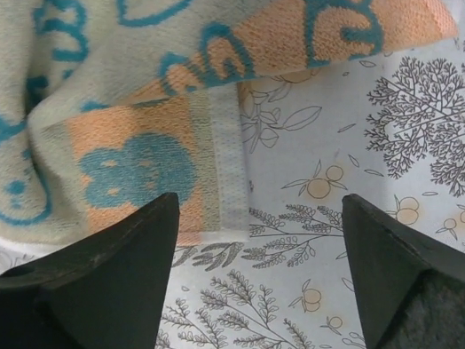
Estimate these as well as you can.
Would a move to the left bring the gripper in line with the towel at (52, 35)?
Answer:
yes
Looking down the gripper's axis, how far ahead of the tips is the towel? Answer in mm. Digits only.
Answer:
61
